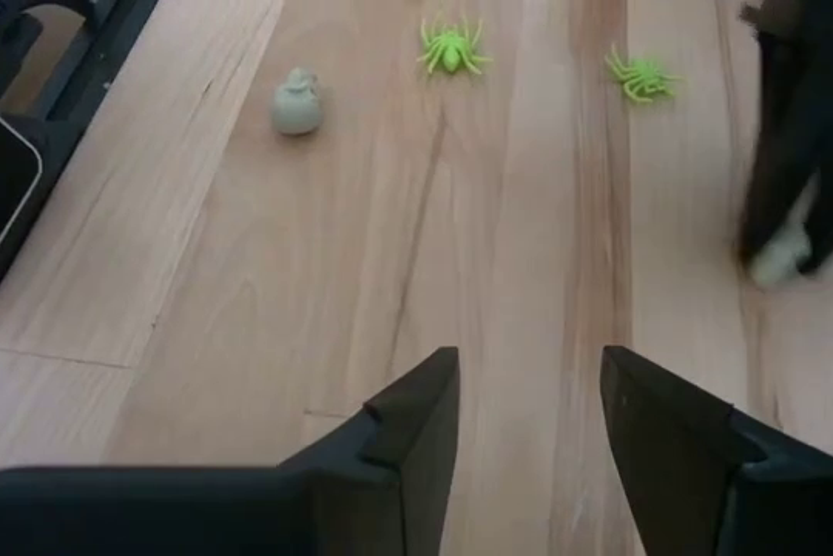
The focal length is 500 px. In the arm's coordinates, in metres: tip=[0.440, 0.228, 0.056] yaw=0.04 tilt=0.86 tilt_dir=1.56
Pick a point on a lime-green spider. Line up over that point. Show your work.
Lime-green spider: pixel (640, 76)
Spot straight below the gripper: (502, 417)
Gap right in the image ≈ 0.058 m
Gap up in the image ≈ 0.135 m
Image right, in the arm's axes = (cos(yaw), sin(yaw)) = (cos(0.04), sin(0.04)) = (0.999, 0.040)
Image up, in the arm's axes = (-sin(yaw), cos(yaw)) = (-0.040, 0.999)
Move = gap right · image right + gap up · image up = 0.058 · (0.999, 0.040) + 0.135 · (-0.040, 0.999) = (0.053, 0.137) m
Goal = tip + move = (0.440, 0.228) + (0.053, 0.137) = (0.493, 0.365) m
Distance to move = √(0.053² + 0.137²) = 0.147 m
Lined up already (within 0.02 m)? 0.147 ≥ 0.02, so no
